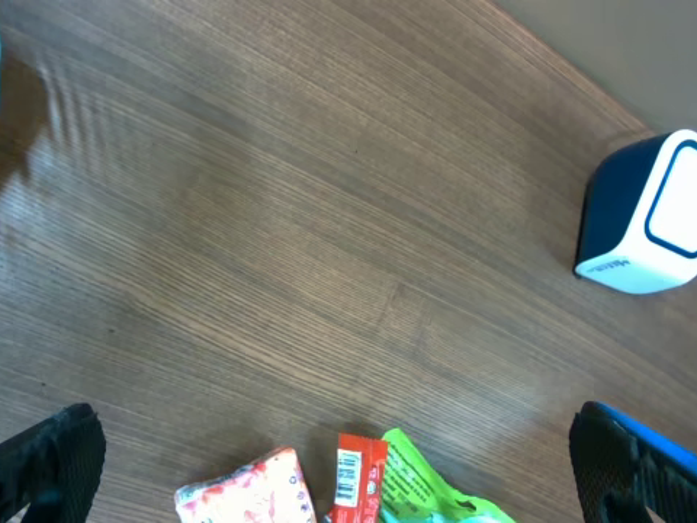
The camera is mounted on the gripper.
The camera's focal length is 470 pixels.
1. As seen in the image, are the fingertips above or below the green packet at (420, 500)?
Above.
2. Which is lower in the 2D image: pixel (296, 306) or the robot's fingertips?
The robot's fingertips.
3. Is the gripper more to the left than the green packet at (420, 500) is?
Yep
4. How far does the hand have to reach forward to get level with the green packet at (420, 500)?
Roughly 0.146 meters.
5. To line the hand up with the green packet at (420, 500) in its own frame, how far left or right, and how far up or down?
Right: 0.056 meters, then down: 0.215 meters.
